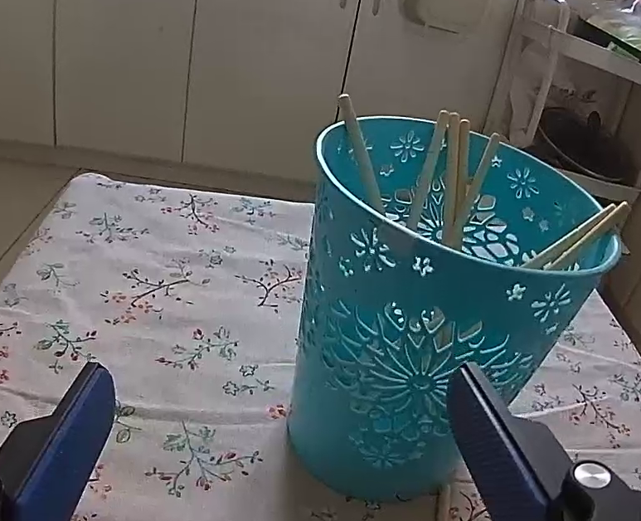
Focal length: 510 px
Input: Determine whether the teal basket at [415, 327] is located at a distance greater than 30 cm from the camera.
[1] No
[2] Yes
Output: [1]
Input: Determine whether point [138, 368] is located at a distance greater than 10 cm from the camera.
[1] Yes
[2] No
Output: [1]
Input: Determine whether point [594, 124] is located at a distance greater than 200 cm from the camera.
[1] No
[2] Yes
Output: [1]
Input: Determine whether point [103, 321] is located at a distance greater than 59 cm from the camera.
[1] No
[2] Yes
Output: [1]
